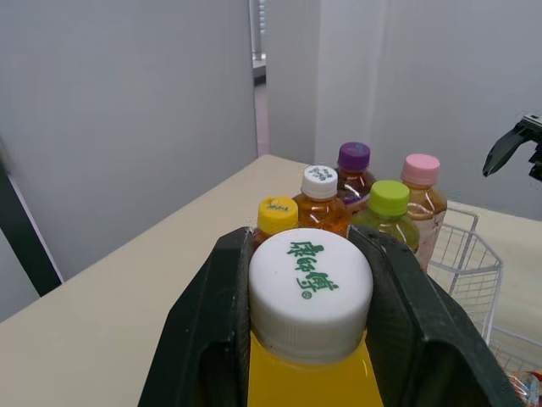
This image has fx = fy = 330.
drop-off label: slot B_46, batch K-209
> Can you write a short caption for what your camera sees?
A robot gripper holds a bottle in front of a cluster of drinks on a pale table.
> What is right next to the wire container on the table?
The bottle with the pink cap stands right next to the wire basket.
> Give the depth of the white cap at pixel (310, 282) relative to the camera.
Depth: 7.7cm.
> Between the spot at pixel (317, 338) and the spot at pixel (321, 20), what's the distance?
Looks like 90.1cm.
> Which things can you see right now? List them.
I can see a gripper, several capped bottles, a white wire basket, a pale tabletop, grey walls and part of a black device at the right edge.
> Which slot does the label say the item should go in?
The label says it should go in slot B_46.
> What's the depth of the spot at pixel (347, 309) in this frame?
Approximately 7.2cm.
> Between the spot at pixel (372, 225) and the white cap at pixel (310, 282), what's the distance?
My estimate is 20.8cm.
